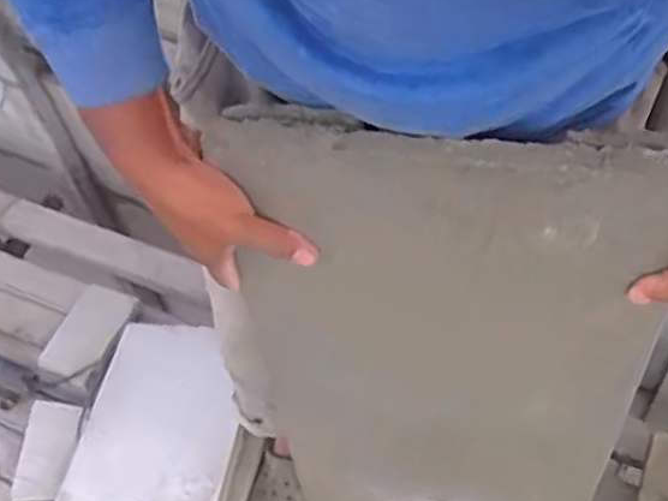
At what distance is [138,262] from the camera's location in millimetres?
1697

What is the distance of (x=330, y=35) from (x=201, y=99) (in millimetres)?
242

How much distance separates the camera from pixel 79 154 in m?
2.045

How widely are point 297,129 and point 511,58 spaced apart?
0.182 meters

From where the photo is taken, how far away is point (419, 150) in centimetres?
55.2

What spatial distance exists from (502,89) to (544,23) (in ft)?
0.288

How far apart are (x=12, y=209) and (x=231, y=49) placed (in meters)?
1.443

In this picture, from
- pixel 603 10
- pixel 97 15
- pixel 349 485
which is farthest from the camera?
pixel 349 485

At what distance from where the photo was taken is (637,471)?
122.6 centimetres

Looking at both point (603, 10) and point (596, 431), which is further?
point (596, 431)

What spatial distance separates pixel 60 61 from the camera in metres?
0.520

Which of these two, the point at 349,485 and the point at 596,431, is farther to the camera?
the point at 349,485

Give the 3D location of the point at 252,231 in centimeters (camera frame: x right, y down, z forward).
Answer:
(-5.6, -1.3, 58.5)

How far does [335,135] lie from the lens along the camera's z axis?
1.802ft

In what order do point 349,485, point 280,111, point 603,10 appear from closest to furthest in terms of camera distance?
point 603,10
point 280,111
point 349,485

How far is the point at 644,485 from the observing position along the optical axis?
1.207 metres

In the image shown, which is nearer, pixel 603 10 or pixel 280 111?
pixel 603 10

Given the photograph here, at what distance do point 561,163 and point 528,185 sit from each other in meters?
0.030

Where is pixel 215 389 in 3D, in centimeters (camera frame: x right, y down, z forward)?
(-19.7, 23.9, 137.7)

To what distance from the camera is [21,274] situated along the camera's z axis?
1.735 m

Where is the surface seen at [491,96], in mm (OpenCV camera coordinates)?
(96, -92, 475)

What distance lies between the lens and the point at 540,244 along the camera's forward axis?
569 mm

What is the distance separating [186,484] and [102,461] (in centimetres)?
17.1
